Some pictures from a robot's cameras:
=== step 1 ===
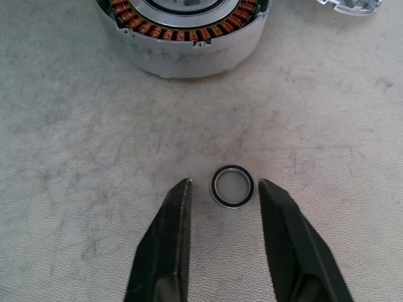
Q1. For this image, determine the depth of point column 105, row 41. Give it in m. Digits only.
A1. 0.131

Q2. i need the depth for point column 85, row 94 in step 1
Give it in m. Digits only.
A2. 0.121

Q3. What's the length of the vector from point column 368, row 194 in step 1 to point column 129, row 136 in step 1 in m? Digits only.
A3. 0.112

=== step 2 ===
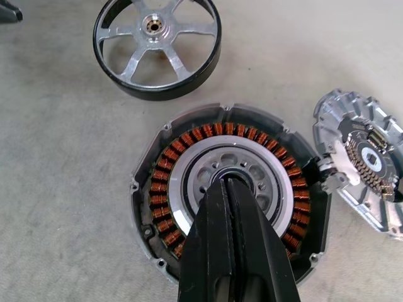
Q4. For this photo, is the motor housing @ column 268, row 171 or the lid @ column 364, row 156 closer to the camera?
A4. motor housing

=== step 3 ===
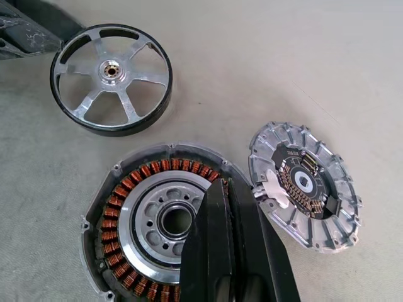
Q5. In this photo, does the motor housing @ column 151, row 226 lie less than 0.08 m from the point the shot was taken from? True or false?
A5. false

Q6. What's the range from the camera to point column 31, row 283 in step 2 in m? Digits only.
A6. 0.112

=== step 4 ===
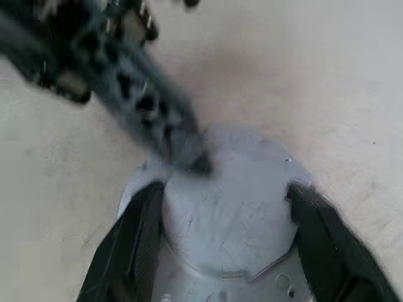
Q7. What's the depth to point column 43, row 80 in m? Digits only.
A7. 0.092

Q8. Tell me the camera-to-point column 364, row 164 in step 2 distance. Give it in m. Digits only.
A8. 0.135

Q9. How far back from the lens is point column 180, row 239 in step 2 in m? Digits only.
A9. 0.106

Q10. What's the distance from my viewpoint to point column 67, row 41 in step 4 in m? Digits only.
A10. 0.083

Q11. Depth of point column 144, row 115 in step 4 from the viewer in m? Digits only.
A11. 0.093

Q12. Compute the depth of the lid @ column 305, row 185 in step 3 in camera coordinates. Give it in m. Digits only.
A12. 0.159

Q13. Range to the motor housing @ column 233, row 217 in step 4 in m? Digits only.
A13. 0.097

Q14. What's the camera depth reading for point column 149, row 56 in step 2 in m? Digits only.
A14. 0.177

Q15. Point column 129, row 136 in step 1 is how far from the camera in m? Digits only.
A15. 0.116

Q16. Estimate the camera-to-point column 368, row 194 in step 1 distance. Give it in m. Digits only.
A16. 0.112

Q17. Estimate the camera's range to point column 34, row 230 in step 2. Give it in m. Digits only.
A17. 0.122

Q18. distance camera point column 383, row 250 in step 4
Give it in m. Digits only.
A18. 0.106

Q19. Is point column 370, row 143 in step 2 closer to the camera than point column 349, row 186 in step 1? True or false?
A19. false

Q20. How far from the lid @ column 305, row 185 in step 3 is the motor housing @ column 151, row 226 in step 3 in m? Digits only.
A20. 0.100

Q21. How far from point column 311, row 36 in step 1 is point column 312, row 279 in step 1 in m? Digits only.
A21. 0.133

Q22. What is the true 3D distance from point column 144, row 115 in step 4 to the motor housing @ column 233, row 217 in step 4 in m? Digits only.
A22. 0.052

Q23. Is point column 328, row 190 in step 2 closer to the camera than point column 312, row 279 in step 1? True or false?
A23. false

